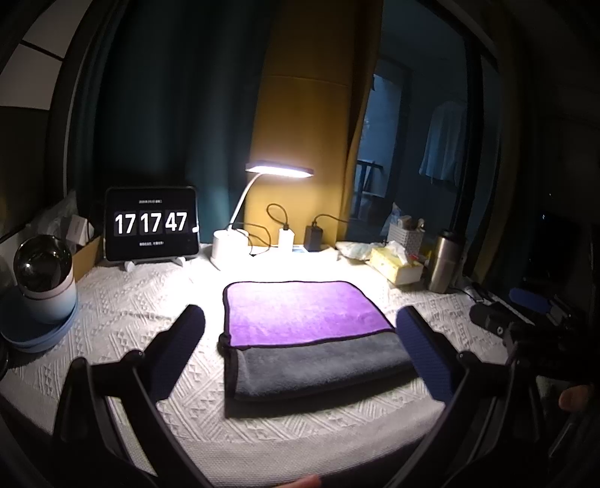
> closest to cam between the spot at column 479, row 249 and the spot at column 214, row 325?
the spot at column 214, row 325
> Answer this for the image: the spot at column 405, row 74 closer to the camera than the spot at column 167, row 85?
no
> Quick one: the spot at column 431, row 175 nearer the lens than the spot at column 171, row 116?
no
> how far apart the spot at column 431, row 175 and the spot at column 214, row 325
2.127 meters
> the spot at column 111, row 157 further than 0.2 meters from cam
yes
